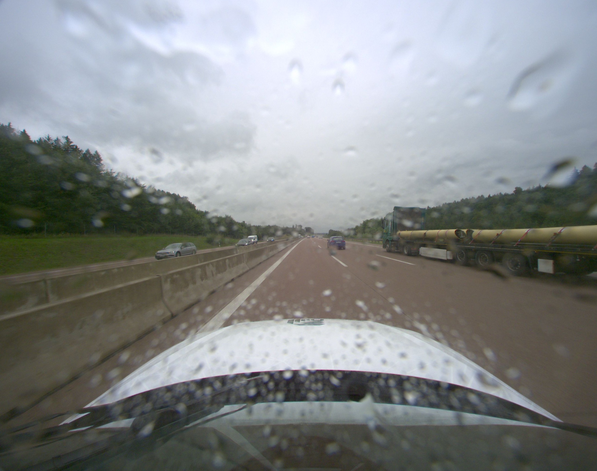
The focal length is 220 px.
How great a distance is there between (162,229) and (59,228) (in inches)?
822

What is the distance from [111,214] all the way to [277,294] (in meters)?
44.6

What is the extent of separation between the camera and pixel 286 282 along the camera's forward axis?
7.56 meters

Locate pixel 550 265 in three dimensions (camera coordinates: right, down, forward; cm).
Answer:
(758, 95, 683)

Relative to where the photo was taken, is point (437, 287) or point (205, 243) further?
point (205, 243)

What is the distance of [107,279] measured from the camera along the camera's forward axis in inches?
220

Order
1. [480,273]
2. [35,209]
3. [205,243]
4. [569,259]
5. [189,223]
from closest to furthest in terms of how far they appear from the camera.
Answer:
[569,259], [480,273], [35,209], [205,243], [189,223]

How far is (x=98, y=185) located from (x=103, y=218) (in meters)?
5.05

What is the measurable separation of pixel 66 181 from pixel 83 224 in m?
6.34

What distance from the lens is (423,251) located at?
47.3 feet

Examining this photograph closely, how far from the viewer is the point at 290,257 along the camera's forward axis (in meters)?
16.8

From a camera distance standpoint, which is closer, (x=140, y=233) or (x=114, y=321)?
(x=114, y=321)

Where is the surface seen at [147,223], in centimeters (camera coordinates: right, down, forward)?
(-3202, -219, 4623)

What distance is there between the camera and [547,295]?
5.39m

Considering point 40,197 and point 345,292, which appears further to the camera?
point 40,197

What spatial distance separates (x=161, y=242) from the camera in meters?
43.2

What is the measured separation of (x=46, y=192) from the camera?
2978 cm

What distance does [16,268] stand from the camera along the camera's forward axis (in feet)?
63.0

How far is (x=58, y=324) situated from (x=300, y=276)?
6.60 metres

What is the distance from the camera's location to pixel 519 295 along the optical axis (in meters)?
5.41

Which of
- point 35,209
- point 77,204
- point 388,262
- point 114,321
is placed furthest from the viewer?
point 77,204

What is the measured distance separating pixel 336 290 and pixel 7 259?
3009 cm

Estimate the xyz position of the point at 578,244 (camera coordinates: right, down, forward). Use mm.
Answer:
(7941, 290, 6428)
